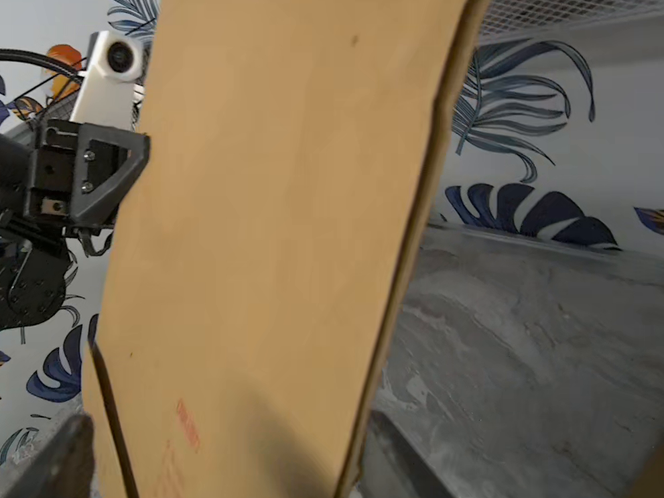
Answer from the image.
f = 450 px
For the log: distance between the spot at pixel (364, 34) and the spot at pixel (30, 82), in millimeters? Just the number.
739
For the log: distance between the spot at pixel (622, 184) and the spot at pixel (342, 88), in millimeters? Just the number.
567
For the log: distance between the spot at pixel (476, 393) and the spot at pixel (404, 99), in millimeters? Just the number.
485
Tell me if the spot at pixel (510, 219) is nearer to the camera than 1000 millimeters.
Yep
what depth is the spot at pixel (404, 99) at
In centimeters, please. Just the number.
8.8
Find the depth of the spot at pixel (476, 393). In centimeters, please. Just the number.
52.9
